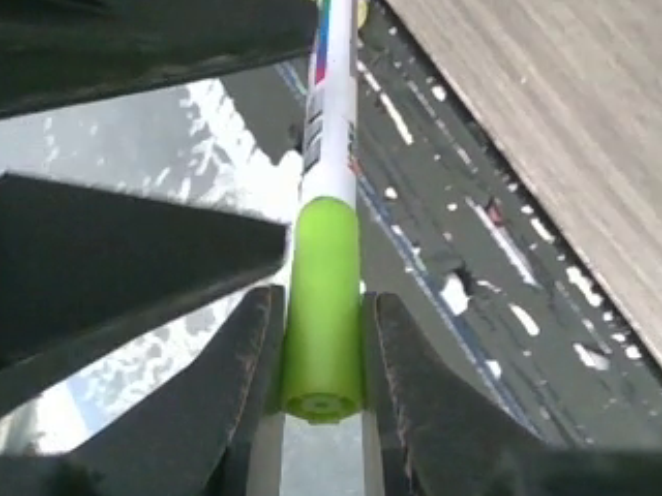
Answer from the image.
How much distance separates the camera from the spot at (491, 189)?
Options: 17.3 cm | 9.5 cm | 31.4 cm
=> 31.4 cm
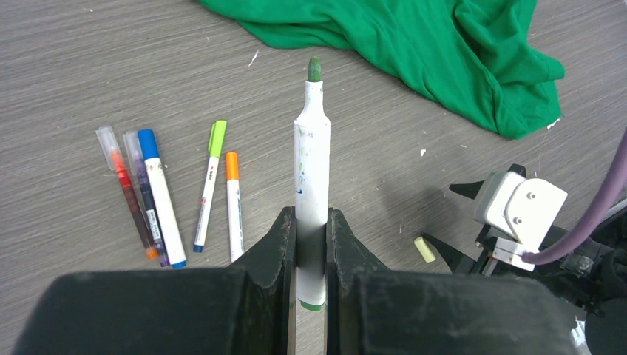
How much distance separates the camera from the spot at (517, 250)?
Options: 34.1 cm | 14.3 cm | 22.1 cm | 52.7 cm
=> 22.1 cm
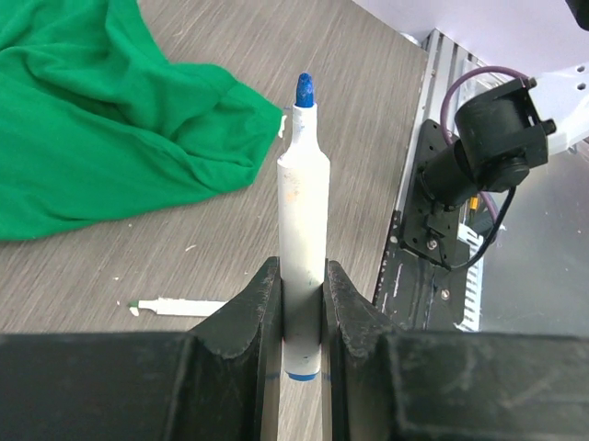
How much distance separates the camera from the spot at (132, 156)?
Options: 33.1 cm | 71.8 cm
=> 33.1 cm
